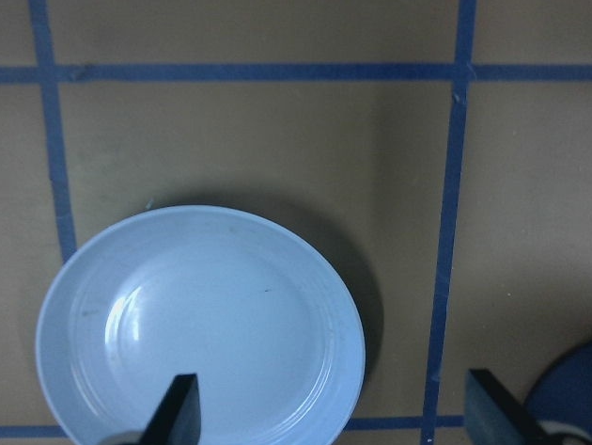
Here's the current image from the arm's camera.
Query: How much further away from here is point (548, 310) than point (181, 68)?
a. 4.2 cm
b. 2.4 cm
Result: a.
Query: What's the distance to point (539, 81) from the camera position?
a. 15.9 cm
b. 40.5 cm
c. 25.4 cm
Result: c.
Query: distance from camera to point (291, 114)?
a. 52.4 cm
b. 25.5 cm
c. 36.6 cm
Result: b.
